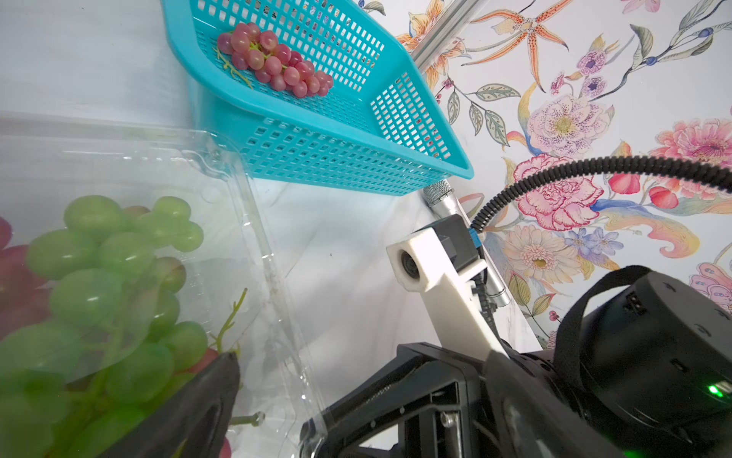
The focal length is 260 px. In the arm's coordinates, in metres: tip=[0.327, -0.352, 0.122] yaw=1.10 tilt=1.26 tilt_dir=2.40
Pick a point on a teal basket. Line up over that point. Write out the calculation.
Teal basket: pixel (340, 150)
Where the gripper would land: (249, 402)
Gap right in the image ≈ 0.002 m
Gap up in the image ≈ 0.160 m
Image right, in the arm's axes = (cos(yaw), sin(yaw)) = (cos(1.10), sin(1.10)) = (0.454, 0.891)
Image up, in the arm's axes = (-sin(yaw), cos(yaw)) = (-0.891, 0.454)
Move = gap right × image right + gap up × image up = 0.002 × (0.454, 0.891) + 0.160 × (-0.891, 0.454) = (-0.142, 0.074) m
Target = tip + move = (0.327, -0.352) + (-0.142, 0.074) = (0.185, -0.278) m
Length of the move = √((-0.142)² + 0.074²) = 0.160 m
Lined up before the move (within 0.02 m)? 0.160 ≥ 0.02, so no
